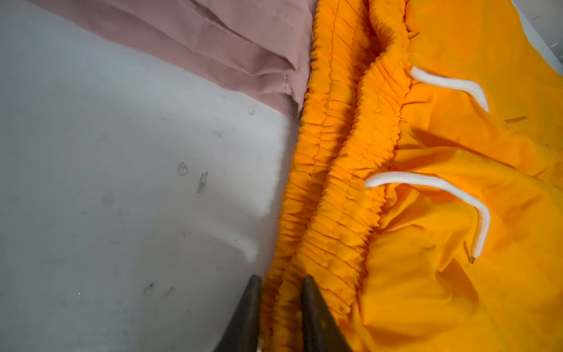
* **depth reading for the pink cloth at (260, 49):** 9.1 centimetres.
